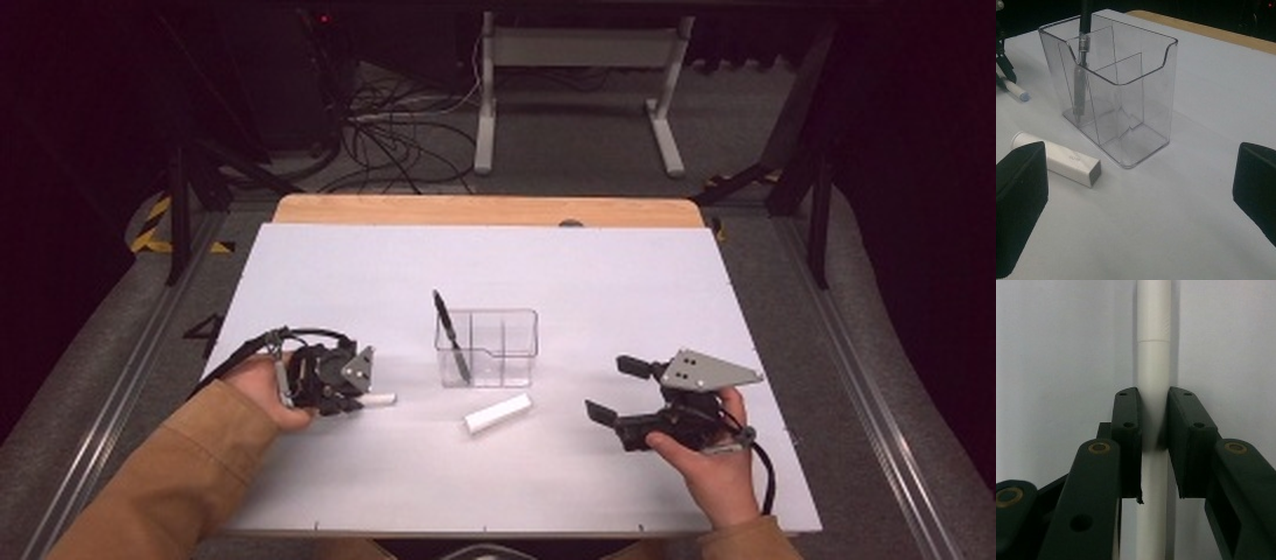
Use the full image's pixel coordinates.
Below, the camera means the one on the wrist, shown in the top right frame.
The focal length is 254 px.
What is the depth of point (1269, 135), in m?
0.247
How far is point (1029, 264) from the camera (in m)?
0.173
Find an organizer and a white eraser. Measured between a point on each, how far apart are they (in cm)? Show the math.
Organizer: pixel (1122, 99), depth ≈ 18.0 cm
White eraser: pixel (1058, 160), depth ≈ 21.8 cm
Difference in the image plane ≈ 7.1 cm
Depth difference = 21.8 - 18.0 = 3.8 cm
Straight-line distance = √(difference in the image plane² + depth difference²) = √(7.1² + 3.8²) = 8.1 cm
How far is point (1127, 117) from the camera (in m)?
0.192
